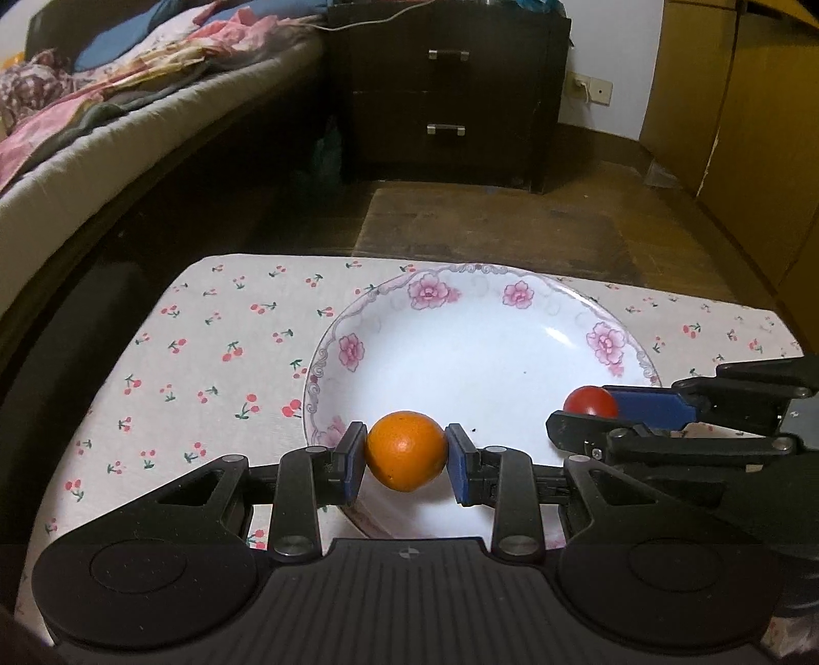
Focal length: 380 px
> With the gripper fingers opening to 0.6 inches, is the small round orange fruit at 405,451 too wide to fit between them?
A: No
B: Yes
B
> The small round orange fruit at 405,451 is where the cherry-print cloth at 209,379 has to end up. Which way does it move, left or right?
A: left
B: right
B
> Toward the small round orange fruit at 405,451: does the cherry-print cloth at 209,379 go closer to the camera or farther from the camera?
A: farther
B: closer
B
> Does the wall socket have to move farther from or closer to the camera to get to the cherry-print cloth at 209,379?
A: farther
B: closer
B
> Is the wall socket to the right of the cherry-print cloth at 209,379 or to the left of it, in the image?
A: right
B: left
A
